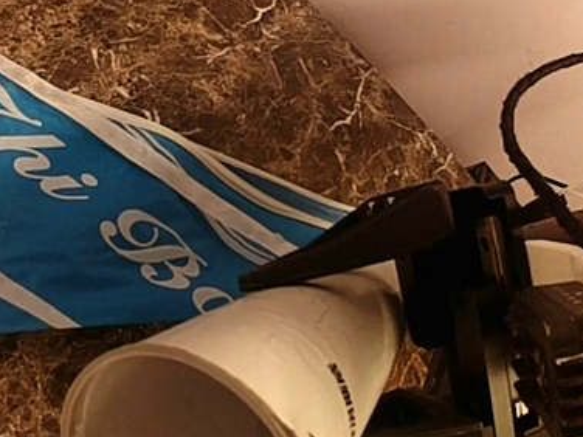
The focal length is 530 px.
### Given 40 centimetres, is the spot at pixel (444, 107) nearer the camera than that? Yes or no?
no

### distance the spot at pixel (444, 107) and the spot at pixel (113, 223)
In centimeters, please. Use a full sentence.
In the real scene, the spot at pixel (444, 107) and the spot at pixel (113, 223) are separated by 61.1 centimetres, point to point.

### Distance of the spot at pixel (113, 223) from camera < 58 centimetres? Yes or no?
yes

